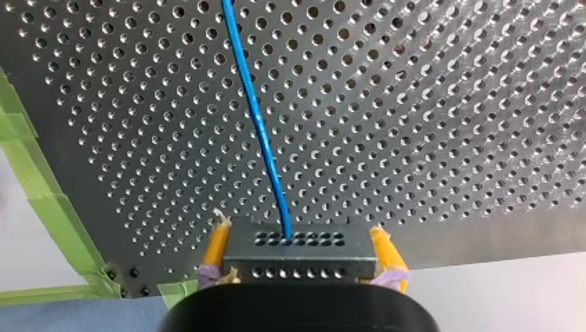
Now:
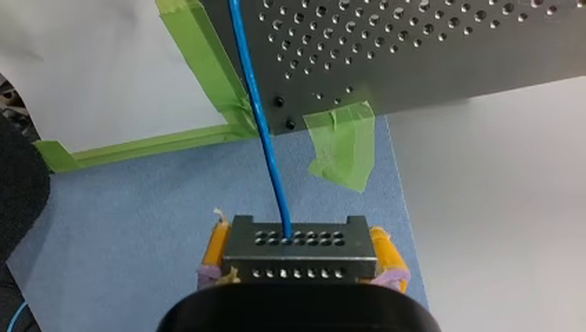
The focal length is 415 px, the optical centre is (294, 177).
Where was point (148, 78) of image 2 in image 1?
[12, 245]
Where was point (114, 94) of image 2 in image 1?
out of view
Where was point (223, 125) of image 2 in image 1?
[83, 285]
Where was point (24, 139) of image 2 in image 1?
out of view
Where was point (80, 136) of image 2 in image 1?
out of view
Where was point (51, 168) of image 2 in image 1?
out of view
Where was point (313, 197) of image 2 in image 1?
out of view
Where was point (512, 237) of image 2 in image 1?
out of view
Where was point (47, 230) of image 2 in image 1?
out of view
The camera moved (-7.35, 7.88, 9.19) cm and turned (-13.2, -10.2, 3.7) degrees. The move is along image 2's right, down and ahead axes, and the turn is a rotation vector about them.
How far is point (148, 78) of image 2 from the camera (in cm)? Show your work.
In image 1: (12, 245)
Lens distortion: small
Corrected for the turn = (12, 245) rotated by (13.2, 10.2, -3.7) degrees = (114, 161)
Shift in y = 161 − 78 = 83 px
Pixels from centre = 161 − 177 = -16 px
Depth = (focal length × move down − pixels from centre × move ahead) / shift = (415 × 7.88 − (-16) × 9.19) / 83 = (3270.2 − (-147.04)) / 83 = 3417.24 / 83 = 41.2 cm
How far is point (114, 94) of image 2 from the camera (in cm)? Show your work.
In image 1: out of view, so can't triangulate
Depth by eye ≈ 44.4 cm
